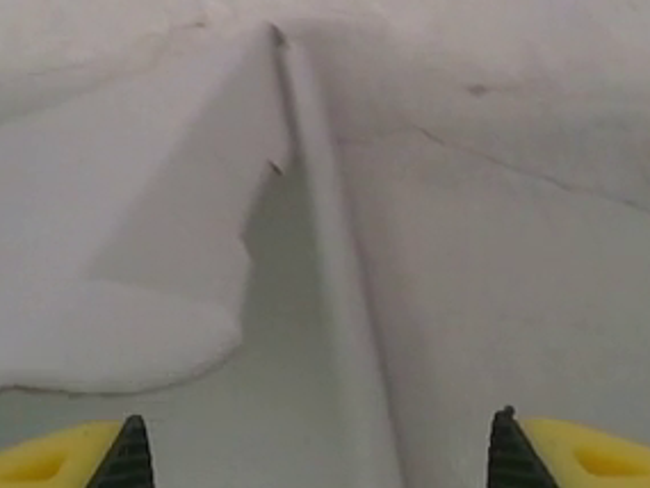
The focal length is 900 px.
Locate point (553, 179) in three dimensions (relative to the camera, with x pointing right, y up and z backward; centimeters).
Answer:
(5.5, 1.6, -21.9)

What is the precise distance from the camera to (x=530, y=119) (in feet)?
0.742

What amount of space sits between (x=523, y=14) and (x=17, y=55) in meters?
0.175

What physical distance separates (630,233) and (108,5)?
184 mm

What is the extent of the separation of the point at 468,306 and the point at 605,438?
13.5 centimetres

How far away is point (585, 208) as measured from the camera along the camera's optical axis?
8.44 inches

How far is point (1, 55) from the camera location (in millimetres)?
307

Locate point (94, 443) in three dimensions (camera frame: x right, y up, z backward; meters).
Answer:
(-0.021, -0.018, -0.084)

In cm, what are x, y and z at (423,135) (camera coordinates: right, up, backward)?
(2.6, 2.9, -23.6)

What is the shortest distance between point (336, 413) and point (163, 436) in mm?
49

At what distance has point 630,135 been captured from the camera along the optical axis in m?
0.215

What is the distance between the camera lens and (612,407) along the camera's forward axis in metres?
0.201

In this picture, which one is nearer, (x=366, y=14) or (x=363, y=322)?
(x=363, y=322)

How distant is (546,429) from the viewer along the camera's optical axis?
0.087m

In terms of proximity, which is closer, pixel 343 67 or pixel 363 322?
pixel 363 322

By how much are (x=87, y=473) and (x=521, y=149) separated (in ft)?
0.549

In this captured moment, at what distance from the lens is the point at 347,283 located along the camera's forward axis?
232 mm

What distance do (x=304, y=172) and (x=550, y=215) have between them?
6.8cm

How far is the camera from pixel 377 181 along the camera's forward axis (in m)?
0.237

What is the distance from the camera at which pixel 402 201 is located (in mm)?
233
